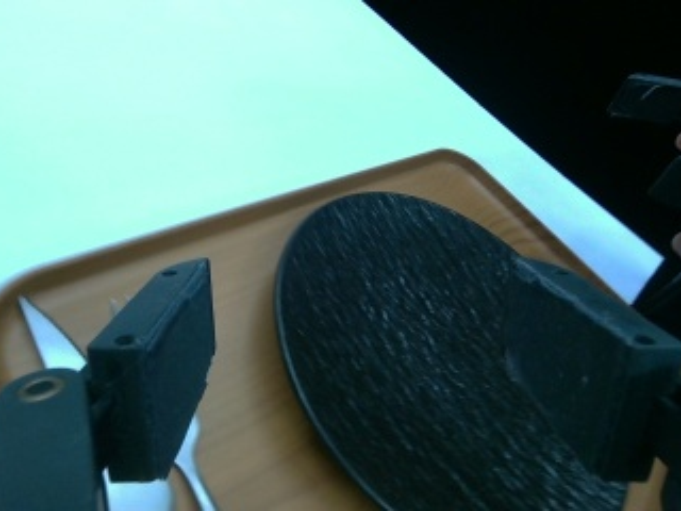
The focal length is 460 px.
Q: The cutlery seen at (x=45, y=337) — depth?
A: 17 centimeters.
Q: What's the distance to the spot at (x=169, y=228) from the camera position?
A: 22 centimeters.
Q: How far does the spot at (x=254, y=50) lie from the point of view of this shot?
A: 40 centimeters.
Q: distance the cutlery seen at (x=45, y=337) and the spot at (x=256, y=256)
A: 11 centimeters.
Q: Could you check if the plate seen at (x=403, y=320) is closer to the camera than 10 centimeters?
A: No.
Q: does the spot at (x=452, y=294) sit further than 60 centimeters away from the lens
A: No.
